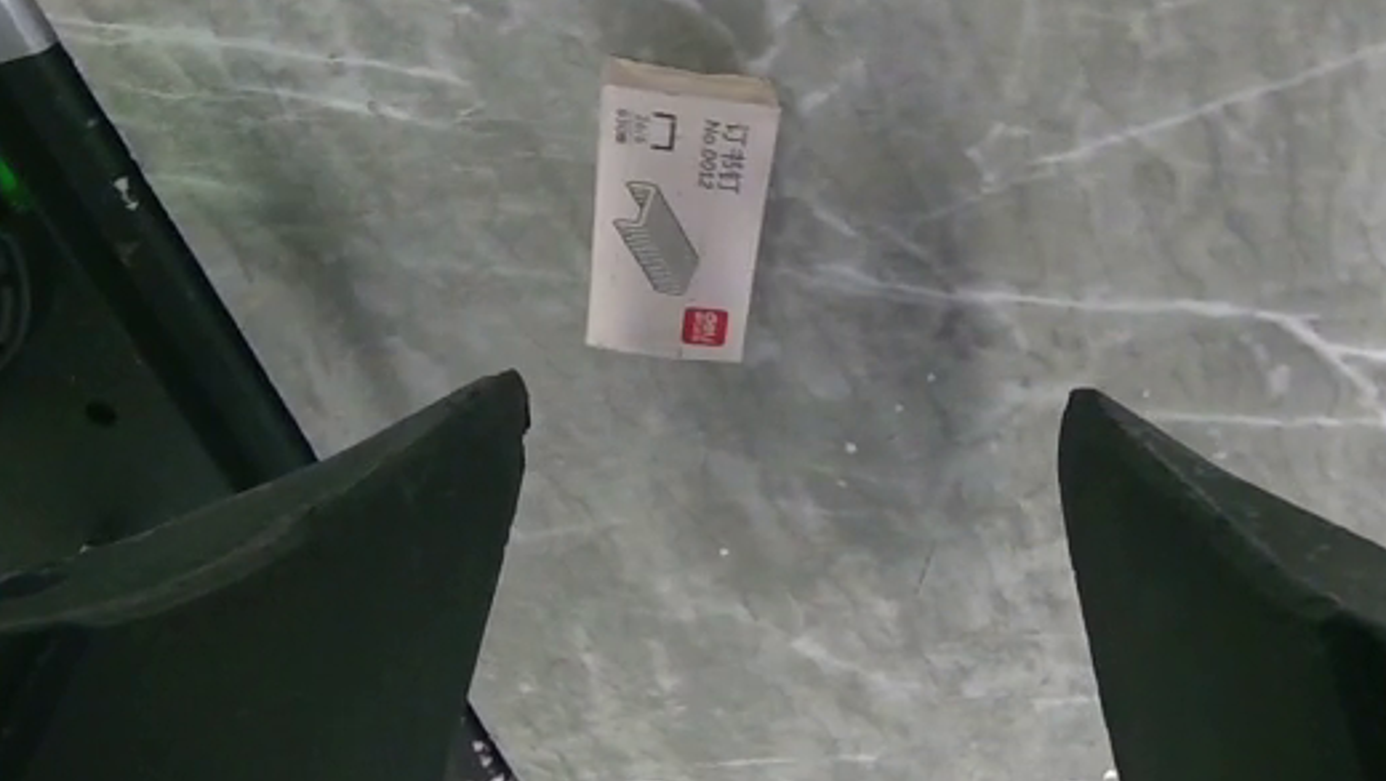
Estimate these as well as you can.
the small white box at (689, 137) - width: 3 cm
